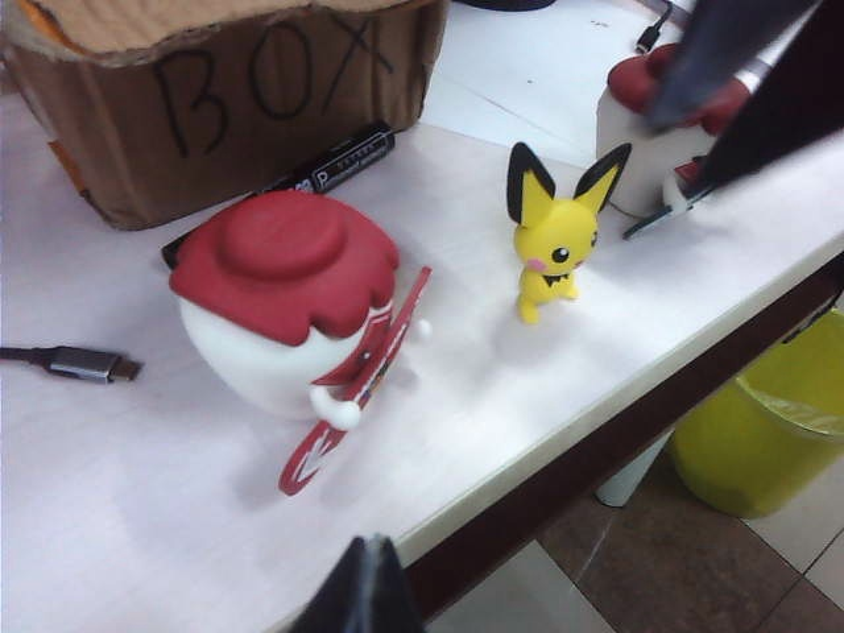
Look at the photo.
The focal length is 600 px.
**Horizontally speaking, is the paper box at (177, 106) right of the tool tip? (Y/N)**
N

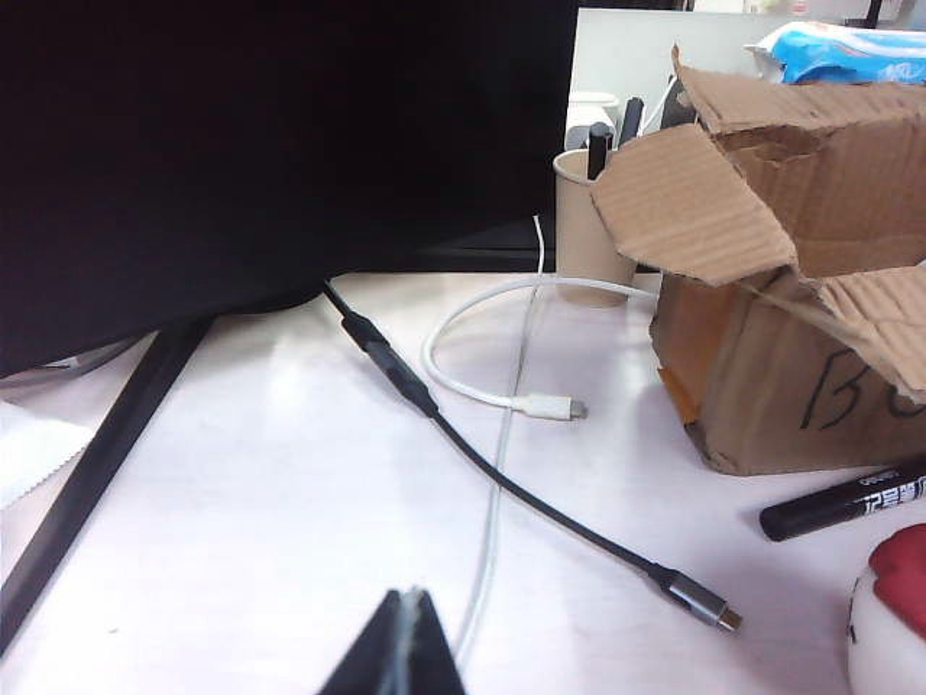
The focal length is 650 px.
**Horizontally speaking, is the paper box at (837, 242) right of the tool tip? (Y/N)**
Y

